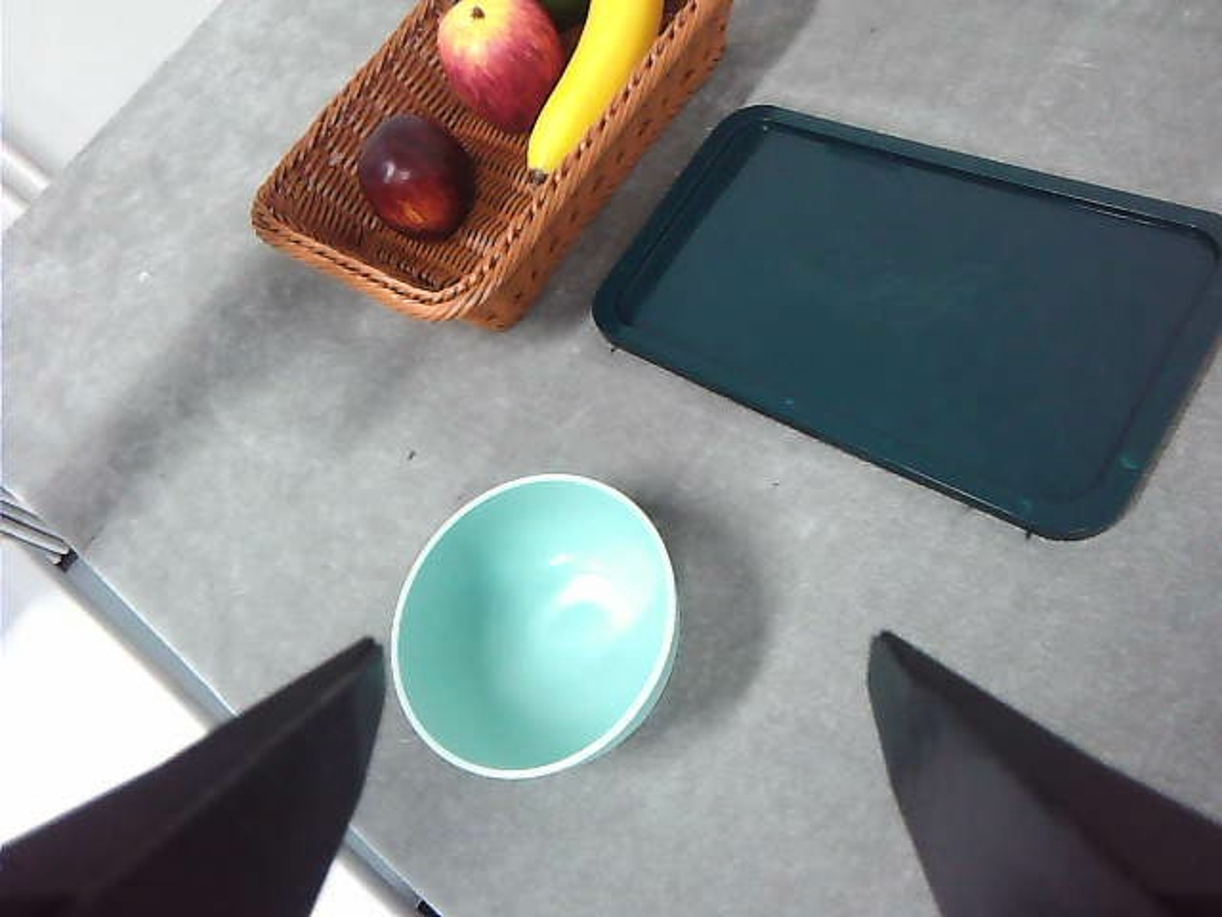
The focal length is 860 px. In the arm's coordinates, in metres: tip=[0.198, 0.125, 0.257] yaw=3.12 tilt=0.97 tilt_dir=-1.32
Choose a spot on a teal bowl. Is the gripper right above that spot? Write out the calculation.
Teal bowl: pixel (537, 625)
Spot straight below the gripper: (852, 857)
Error right in the picture ≈ -0.125 m
Error up in the picture ≈ 0.096 m
Picture right, in the arm's axes = (cos(yaw), sin(yaw)) = (cos(3.12), sin(3.12)) = (-1.000, 0.022)
Picture up, in the arm's axes = (-sin(yaw), cos(yaw)) = (-0.022, -1.000)
Move = error right * picture right + error up * picture up = -0.125 * (-1.000, 0.022) + 0.096 * (-0.022, -1.000) = (0.123, -0.099) m
New position = tip + move = (0.198, 0.125) + (0.123, -0.099) = (0.321, 0.026) m
Distance to move = sqrt(0.123^2 + (-0.099)^2) = 0.158 m
Lined up (within 0.02 m)? 0.158 >= 0.02, so no
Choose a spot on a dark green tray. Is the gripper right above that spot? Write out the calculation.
Dark green tray: pixel (917, 308)
Spot straight below the gripper: (852, 857)
Error right in the picture ≈ 0.059 m
Error up in the picture ≈ 0.228 m
Picture right, in the arm's axes = (cos(yaw), sin(yaw)) = (cos(3.12), sin(3.12)) = (-1.000, 0.022)
Picture up, in the arm's axes = (-sin(yaw), cos(yaw)) = (-0.022, -1.000)
Move = error right * picture right + error up * picture up = 0.059 * (-1.000, 0.022) + 0.228 * (-0.022, -1.000) = (-0.064, -0.227) m
New position = tip + move = (0.198, 0.125) + (-0.064, -0.227) = (0.134, -0.102) m
Distance to move = sqrt((-0.064)^2 + (-0.227)^2) = 0.236 m
Lined up (within 0.02 m)? 0.236 >= 0.02, so no
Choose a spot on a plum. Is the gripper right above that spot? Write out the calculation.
Plum: pixel (413, 176)
Spot straight below the gripper: (852, 857)
Error right in the picture ≈ -0.187 m
Error up in the picture ≈ 0.340 m
Picture right, in the arm's axes = (cos(yaw), sin(yaw)) = (cos(3.12), sin(3.12)) = (-1.000, 0.022)
Picture up, in the arm's axes = (-sin(yaw), cos(yaw)) = (-0.022, -1.000)
Move = error right * picture right + error up * picture up = -0.187 * (-1.000, 0.022) + 0.340 * (-0.022, -1.000) = (0.180, -0.344) m
New position = tip + move = (0.198, 0.125) + (0.180, -0.344) = (0.378, -0.219) m
Distance to move = sqrt(0.180^2 + (-0.344)^2) = 0.388 m
Lined up (within 0.02 m)? 0.388 >= 0.02, so no
